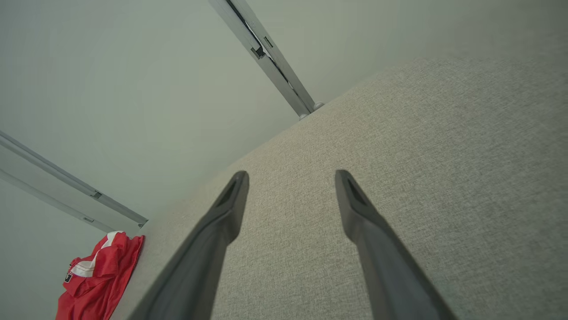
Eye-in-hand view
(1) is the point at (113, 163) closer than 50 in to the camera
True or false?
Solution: True.
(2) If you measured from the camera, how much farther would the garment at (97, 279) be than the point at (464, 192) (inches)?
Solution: Roughly 9.6 in.
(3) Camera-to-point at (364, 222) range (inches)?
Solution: Roughly 3.1 in.
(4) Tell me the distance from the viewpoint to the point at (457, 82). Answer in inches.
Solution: Roughly 9.3 in.
